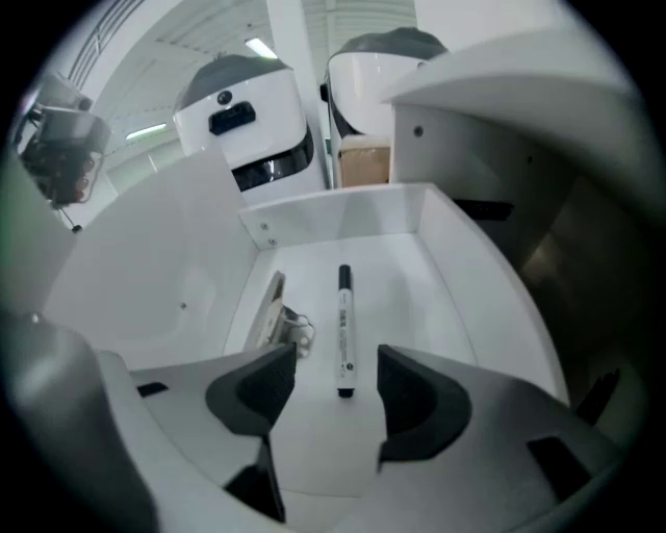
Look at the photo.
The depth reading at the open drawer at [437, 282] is 18 cm.
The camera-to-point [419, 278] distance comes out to 19 cm.
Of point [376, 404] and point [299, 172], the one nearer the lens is point [376, 404].
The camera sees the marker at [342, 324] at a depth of 16 cm.
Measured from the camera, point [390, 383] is 8 cm away.
